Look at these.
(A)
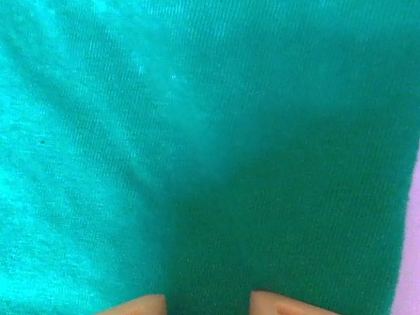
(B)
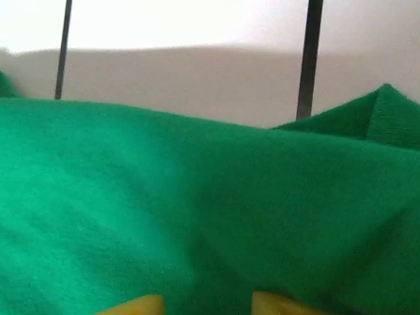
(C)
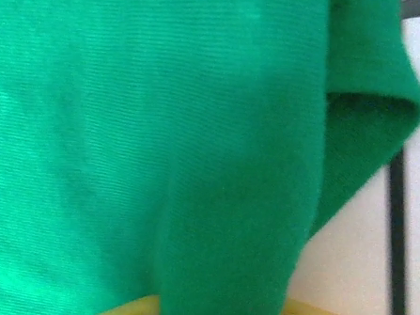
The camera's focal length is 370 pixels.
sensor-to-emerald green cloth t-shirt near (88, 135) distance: 91 millimetres
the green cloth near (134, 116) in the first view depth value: 94 millimetres
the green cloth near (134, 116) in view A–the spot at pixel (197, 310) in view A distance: 53 millimetres
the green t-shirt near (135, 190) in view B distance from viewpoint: 105 millimetres
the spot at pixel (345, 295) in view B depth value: 77 millimetres
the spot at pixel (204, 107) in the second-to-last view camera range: 116 millimetres
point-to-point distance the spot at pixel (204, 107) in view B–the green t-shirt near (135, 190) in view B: 33 millimetres
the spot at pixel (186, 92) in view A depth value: 91 millimetres
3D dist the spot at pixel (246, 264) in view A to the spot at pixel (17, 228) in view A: 66 millimetres
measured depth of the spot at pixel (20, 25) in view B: 164 millimetres
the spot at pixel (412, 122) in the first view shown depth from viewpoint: 83 millimetres
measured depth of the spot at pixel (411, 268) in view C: 82 millimetres
